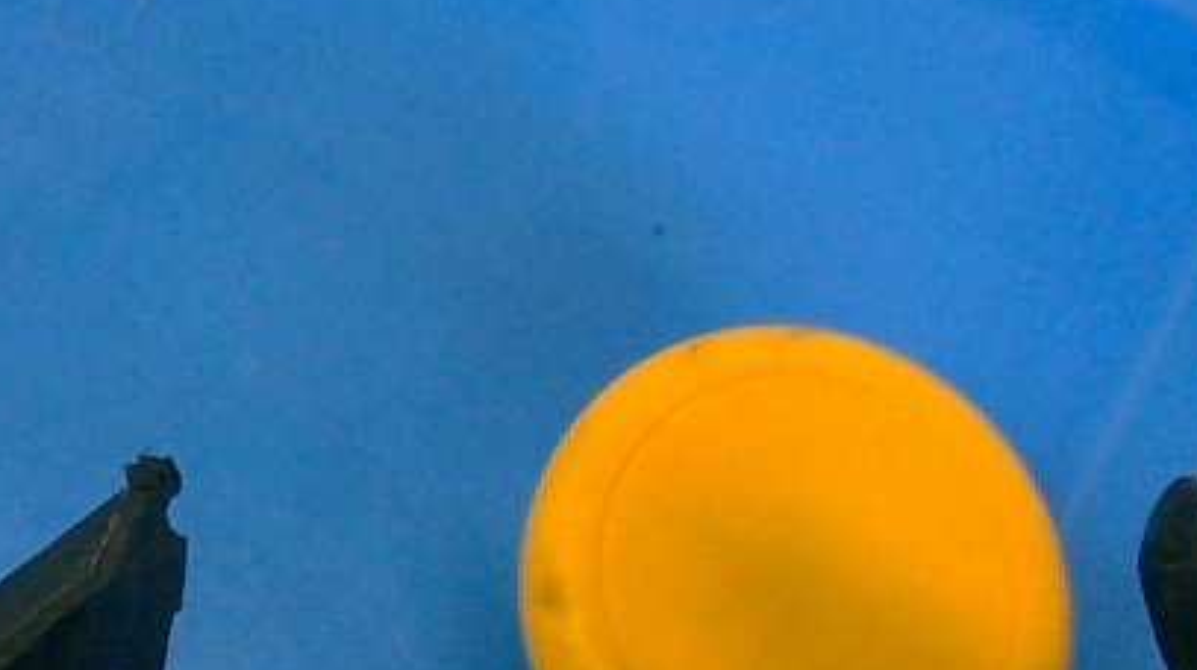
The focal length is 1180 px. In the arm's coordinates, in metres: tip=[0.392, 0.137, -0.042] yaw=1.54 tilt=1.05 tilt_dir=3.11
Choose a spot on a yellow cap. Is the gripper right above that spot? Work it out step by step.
Yellow cap: pixel (798, 603)
Going straight down, the gripper lands at: (652, 525)
Gap right in the picture: about 0.007 m
Gap up in the picture: about -0.012 m
Picture right, in the arm's axes = (cos(yaw), sin(yaw)) = (cos(1.54), sin(1.54)) = (0.031, 1.000)
Picture up, in the arm's axes = (-sin(yaw), cos(yaw)) = (-1.000, 0.031)
Move = gap right * picture right + gap up * picture up = 0.007 * (0.031, 1.000) + (-0.012) * (-1.000, 0.031) = (0.012, 0.007) m
Goal = tip + move = (0.392, 0.137) + (0.012, 0.007) = (0.404, 0.144) m
Distance to move = sqrt(0.012^2 + 0.007^2) = 0.014 m
Lined up (within 0.02 m)? 0.014 < 0.02, so yes
